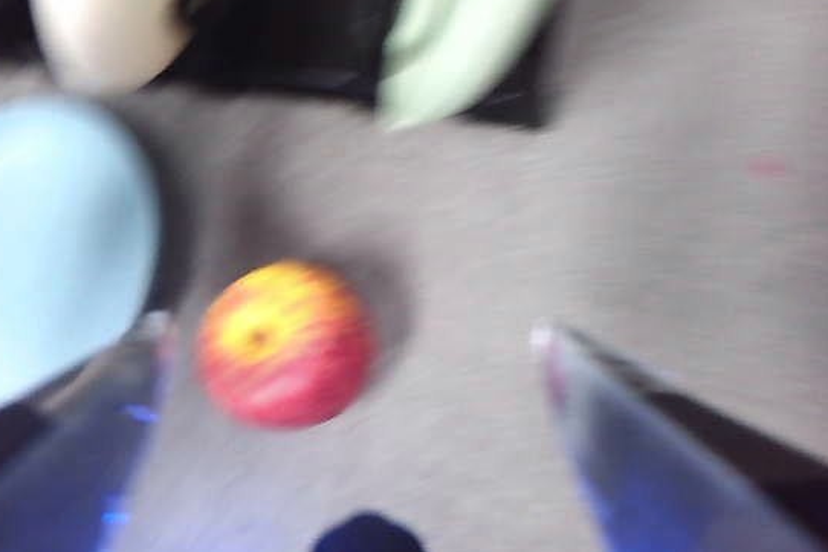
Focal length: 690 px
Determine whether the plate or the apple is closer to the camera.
the apple
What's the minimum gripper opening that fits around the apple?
74 mm
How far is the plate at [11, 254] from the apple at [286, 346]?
227 mm
